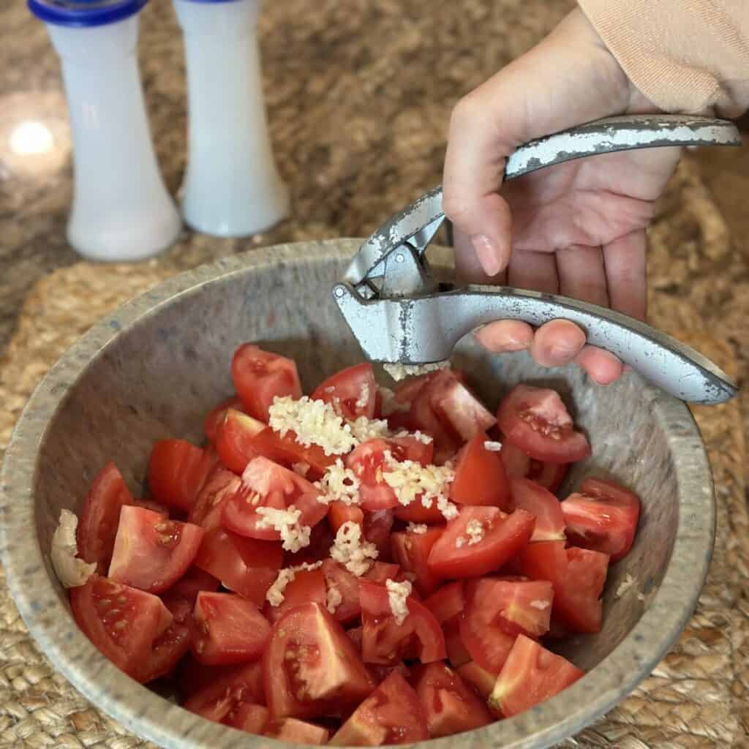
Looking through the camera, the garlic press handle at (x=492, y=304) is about 0.576 meters away.
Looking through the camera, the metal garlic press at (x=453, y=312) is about 0.584 meters away.
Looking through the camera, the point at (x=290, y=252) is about 0.635 meters away.
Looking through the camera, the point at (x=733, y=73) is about 0.594 meters away.
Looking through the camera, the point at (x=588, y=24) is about 0.598 meters away.
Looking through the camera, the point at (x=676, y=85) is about 0.583 meters away.
